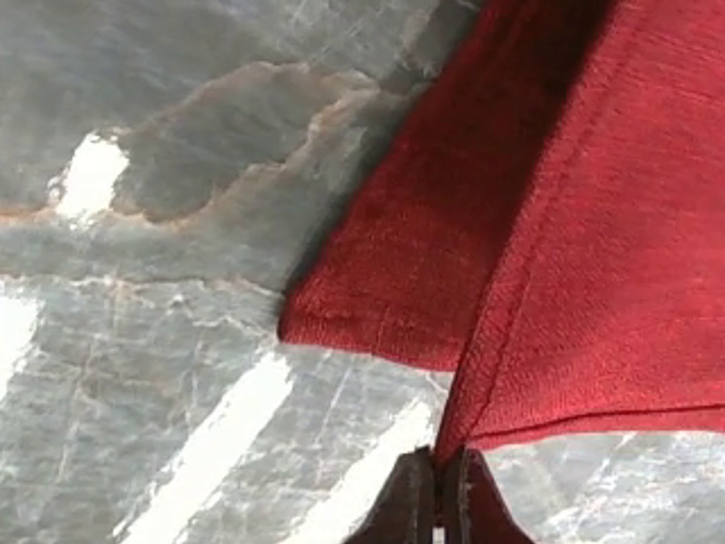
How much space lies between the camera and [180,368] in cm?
17.3

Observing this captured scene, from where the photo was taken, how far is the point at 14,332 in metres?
0.15

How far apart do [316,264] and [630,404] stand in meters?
0.11

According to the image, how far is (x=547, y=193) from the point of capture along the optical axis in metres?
0.17

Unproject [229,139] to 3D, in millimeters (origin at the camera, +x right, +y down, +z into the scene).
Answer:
(-20, -20, 144)

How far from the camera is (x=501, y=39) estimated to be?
5.74 inches

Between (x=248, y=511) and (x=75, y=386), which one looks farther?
(x=248, y=511)

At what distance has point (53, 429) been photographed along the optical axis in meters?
0.17

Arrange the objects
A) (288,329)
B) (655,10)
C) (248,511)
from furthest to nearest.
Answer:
(248,511) → (288,329) → (655,10)

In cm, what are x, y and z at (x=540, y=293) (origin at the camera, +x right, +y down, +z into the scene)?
(3.8, 0.5, 18.6)

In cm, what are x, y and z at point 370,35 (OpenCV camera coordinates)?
(0.2, -3.6, 13.9)

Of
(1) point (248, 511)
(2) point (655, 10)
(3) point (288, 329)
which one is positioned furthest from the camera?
(1) point (248, 511)

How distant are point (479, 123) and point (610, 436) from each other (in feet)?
0.40

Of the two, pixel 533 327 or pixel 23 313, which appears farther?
pixel 533 327

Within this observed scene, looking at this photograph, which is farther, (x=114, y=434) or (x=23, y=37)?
(x=114, y=434)

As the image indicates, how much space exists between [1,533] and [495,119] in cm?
13.1

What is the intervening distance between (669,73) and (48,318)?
118mm

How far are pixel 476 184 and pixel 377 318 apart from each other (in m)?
0.03

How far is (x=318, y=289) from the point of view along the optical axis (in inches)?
6.61

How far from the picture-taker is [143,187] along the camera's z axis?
145 mm

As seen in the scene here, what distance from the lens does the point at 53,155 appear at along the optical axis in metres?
0.14

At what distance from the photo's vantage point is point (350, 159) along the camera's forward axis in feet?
0.50

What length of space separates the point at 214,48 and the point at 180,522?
0.12 m
